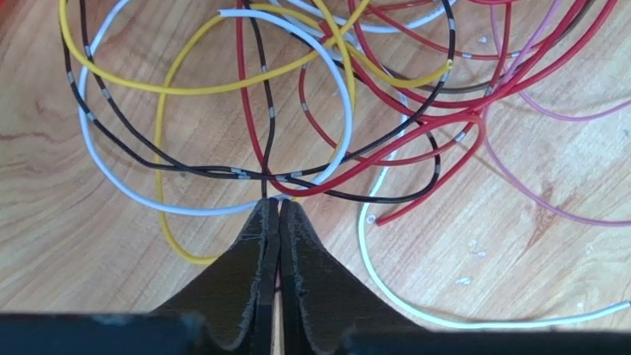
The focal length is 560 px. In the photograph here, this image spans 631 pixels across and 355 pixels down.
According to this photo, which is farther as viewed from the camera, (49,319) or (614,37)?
(614,37)

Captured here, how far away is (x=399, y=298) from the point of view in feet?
0.66

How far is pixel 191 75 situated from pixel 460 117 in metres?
0.09

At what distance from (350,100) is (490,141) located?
0.05 m

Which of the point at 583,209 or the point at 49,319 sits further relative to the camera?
the point at 583,209

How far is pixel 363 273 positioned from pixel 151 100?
9.3 centimetres

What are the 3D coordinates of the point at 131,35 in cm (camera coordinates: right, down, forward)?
(-5.8, -4.5, 17.3)

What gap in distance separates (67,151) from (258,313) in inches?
5.06

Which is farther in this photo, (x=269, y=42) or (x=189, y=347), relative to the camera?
(x=269, y=42)

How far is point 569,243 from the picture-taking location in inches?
7.95

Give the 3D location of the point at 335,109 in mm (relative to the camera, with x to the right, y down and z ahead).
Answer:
(6, -22, 184)

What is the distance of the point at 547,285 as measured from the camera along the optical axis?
20.5 centimetres

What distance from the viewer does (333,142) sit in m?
0.19

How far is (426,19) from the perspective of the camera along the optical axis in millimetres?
177

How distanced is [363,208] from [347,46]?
0.179 feet

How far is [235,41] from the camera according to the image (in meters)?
0.18

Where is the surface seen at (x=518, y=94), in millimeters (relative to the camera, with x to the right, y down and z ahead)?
(66, -27, 188)

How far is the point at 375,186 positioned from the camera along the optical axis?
189 mm

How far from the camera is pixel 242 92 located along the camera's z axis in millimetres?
178

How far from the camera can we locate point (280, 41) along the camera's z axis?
0.582ft

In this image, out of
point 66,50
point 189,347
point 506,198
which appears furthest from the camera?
point 506,198

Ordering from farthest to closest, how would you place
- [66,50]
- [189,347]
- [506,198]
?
[506,198], [66,50], [189,347]

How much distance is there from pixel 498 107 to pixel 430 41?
0.03 m
